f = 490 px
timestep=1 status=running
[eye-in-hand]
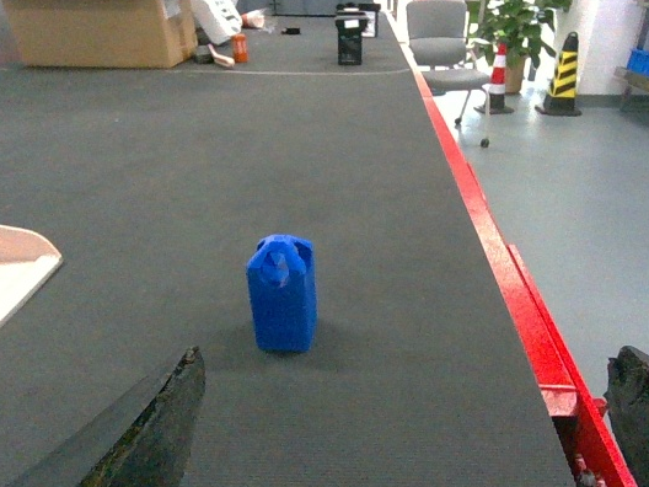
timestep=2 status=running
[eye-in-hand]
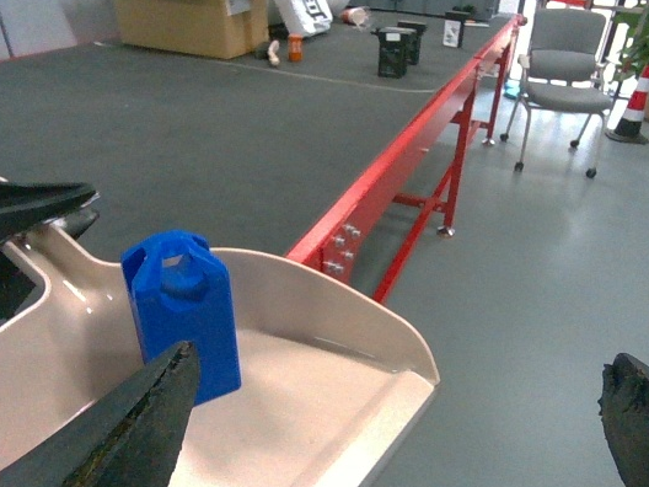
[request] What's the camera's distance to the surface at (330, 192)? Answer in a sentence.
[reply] The surface at (330, 192) has a depth from the camera of 0.847 m.
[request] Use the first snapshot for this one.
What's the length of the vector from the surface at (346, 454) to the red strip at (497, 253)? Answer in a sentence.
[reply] A straight line from the surface at (346, 454) to the red strip at (497, 253) would be 0.323 m long.
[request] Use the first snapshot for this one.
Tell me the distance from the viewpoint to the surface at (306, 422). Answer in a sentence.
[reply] Seen from the camera, the surface at (306, 422) lies at a depth of 0.351 m.
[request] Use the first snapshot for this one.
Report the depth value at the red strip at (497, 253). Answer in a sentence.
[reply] The red strip at (497, 253) has a depth from the camera of 0.557 m.
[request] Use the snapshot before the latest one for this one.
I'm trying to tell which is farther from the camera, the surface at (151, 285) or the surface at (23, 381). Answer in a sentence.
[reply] Comparing how far the surface at (151, 285) and the surface at (23, 381) are from the camera, the farther is the surface at (151, 285).
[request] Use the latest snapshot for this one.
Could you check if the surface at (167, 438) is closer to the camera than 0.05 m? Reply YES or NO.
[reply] NO
